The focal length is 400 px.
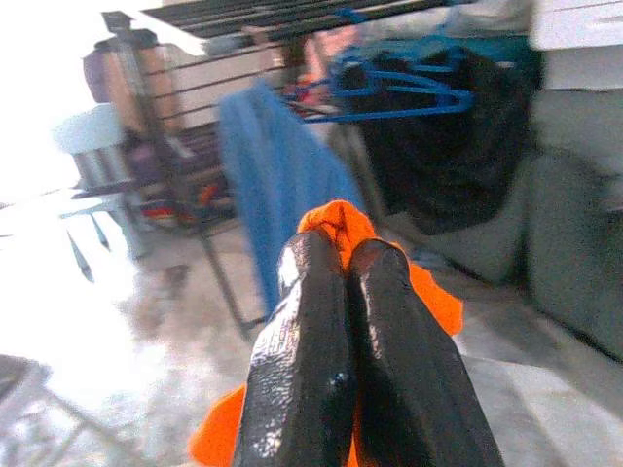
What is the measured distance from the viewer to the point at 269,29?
55.7cm

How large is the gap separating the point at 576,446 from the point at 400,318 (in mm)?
966

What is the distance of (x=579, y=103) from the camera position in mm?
866

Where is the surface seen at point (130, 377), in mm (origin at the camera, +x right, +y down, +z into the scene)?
(-502, 403, 1085)

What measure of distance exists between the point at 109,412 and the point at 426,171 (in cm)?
96.3

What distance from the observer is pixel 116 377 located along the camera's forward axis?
3.603ft

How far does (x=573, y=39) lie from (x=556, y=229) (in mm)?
429

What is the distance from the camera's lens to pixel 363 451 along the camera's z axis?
0.208ft

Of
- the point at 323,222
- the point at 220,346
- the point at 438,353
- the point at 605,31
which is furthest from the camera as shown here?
the point at 220,346

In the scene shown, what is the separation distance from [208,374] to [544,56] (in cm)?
116.7

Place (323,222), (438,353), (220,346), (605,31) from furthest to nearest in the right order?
(220,346), (605,31), (323,222), (438,353)

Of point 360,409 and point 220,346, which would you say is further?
point 220,346

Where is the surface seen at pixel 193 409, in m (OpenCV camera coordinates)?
(-0.294, 0.434, 0.963)

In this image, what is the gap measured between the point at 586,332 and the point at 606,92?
55.3cm

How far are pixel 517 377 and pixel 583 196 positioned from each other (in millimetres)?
429

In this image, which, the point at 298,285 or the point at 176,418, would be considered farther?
the point at 176,418

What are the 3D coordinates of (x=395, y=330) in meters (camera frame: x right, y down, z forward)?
(0.013, 0.016, 0.063)

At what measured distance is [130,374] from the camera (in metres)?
1.096

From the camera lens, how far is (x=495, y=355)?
0.963 m

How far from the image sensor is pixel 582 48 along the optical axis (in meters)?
0.906

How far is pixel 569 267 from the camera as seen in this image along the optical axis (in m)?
0.901

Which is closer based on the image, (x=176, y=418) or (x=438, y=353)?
(x=438, y=353)

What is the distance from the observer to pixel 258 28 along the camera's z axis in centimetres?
57.1
